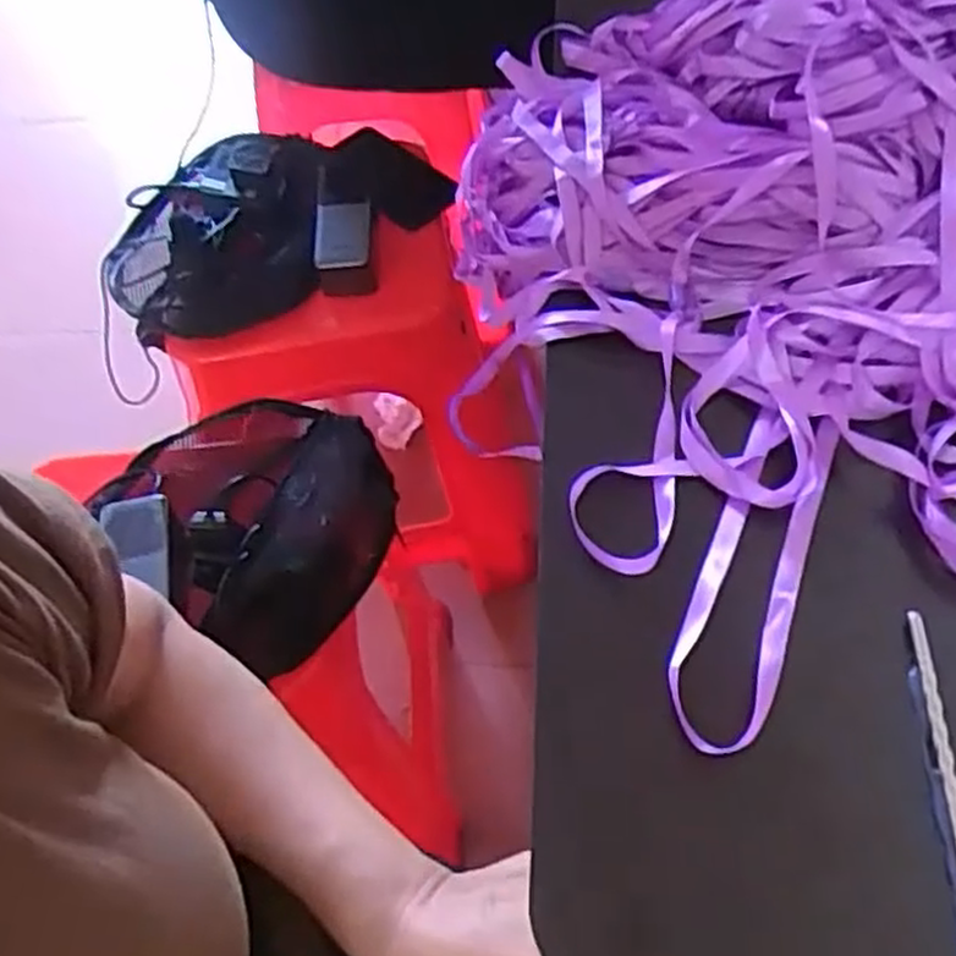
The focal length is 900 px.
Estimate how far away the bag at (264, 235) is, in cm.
91.7
